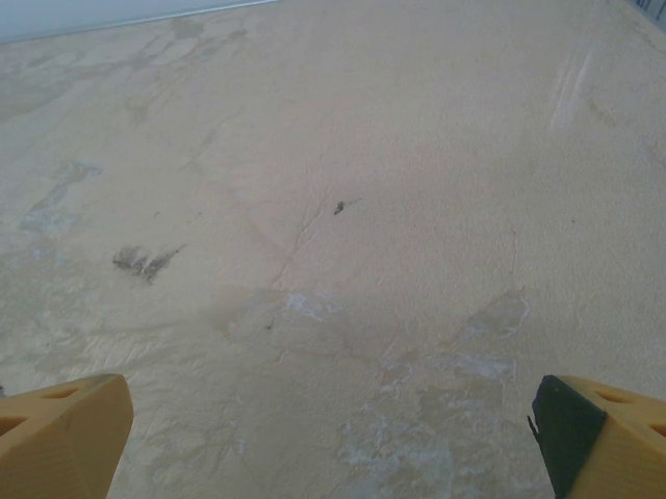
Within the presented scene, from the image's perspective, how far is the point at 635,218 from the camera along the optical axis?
0.180 meters

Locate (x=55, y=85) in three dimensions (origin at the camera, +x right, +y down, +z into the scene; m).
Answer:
(-0.209, -0.123, 0.309)

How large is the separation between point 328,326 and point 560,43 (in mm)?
250

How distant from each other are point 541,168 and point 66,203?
0.839ft

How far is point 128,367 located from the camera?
0.164m

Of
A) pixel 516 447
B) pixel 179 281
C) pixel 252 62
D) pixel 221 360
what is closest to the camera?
pixel 516 447

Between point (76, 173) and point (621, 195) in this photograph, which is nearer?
point (621, 195)

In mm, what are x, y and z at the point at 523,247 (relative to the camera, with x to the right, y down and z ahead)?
(84, 0, 177)

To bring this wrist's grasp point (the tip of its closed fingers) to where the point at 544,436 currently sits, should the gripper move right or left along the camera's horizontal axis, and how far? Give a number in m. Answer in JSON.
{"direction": "right", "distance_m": 0.048}

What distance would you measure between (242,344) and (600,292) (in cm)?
14.4

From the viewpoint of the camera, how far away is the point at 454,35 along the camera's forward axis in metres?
0.289

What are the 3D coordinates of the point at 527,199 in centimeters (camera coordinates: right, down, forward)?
(9.3, -2.3, 19.3)

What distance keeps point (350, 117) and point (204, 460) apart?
192mm

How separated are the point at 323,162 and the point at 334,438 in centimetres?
14.0

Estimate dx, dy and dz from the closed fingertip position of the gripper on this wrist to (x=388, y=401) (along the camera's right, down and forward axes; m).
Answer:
(0.020, 0.021, 0.052)

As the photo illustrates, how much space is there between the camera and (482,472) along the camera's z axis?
129 mm

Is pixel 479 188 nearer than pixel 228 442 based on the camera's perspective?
No

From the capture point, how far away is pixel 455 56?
0.894 ft

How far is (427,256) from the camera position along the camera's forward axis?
0.592 feet

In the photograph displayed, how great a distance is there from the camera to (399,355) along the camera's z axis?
15.5cm

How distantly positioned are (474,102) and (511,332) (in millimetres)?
147

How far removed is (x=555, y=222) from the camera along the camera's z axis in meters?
0.184

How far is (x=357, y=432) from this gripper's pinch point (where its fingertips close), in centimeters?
5.6

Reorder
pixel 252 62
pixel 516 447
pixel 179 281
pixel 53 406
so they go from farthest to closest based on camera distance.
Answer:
pixel 252 62 → pixel 179 281 → pixel 516 447 → pixel 53 406

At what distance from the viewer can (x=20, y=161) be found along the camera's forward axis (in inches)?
10.10

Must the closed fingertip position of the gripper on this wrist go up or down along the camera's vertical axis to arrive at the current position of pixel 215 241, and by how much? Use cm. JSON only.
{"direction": "up", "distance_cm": 3.6}

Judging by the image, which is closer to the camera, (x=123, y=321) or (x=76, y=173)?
(x=123, y=321)
